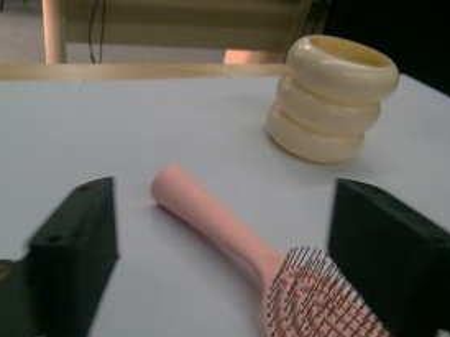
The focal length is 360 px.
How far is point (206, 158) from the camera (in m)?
0.331
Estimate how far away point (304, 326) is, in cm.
19.5
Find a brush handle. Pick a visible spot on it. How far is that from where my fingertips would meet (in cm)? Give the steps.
Where the fingertips would meet: at (218, 203), depth ~ 11.2 cm
Brush handle: at (178, 193), depth ~ 24.7 cm
Forward = object depth - fingertip depth = 24.7 - 11.2 = 13.5 cm
Right of the fingertips ~ -1.6 cm
Down from the fingertips ~ -0.5 cm
Distance = sqrt(forward**2 + right**2 + down**2) = sqrt(13.5**2 + (-1.6)**2 + (-0.5)**2) = 13.6 cm
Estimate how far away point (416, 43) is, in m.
1.158
